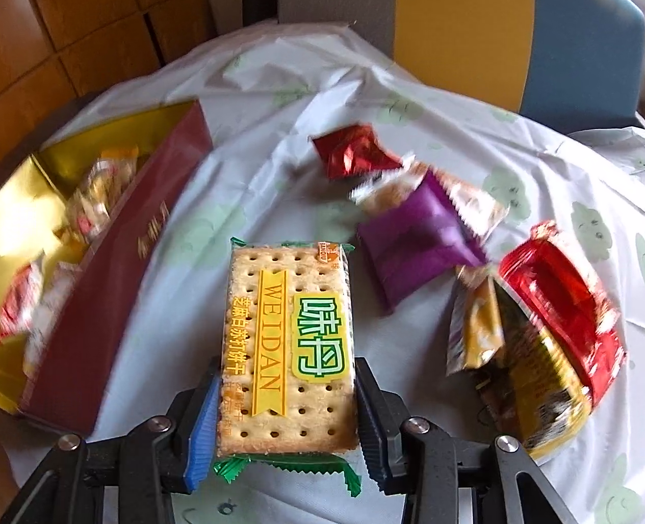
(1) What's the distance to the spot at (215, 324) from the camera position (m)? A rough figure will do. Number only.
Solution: 0.16
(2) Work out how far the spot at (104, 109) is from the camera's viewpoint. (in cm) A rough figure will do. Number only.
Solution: 42
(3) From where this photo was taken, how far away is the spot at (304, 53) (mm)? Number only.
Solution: 417
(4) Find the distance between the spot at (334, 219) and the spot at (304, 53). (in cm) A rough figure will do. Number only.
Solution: 38
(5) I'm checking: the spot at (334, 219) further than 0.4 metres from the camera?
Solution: no
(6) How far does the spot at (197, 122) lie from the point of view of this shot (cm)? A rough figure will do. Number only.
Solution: 23
